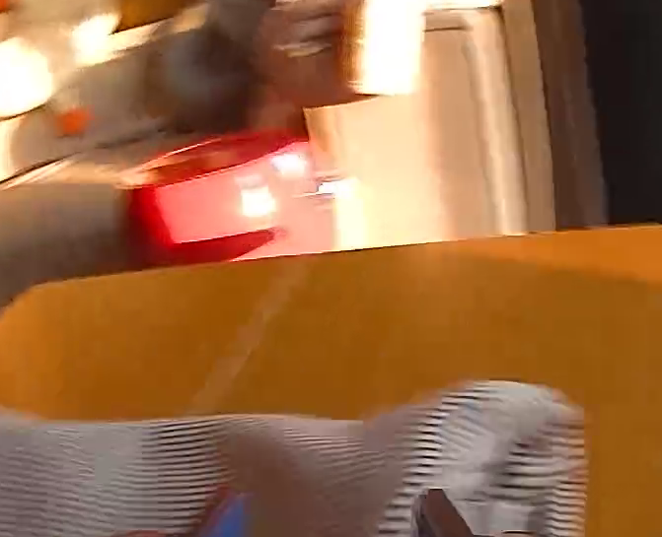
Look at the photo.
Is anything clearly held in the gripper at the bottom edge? Nothing clearly held
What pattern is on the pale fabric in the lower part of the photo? Thin stripes
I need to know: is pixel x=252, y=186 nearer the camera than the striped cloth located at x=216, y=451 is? no
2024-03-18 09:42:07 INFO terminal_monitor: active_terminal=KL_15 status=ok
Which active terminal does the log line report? The active terminal is KL_15.
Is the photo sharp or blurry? Blurry, with motion blur
